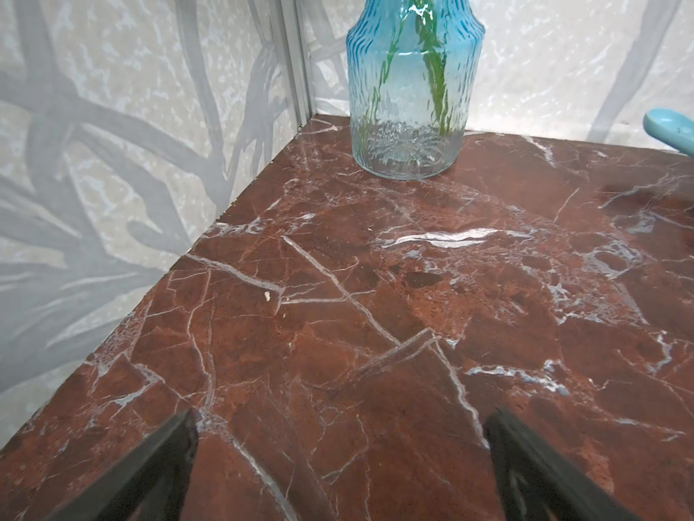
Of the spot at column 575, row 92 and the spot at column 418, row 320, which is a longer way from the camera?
the spot at column 575, row 92
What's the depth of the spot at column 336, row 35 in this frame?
around 38.8 cm
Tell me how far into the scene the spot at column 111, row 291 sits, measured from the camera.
around 26.1 cm
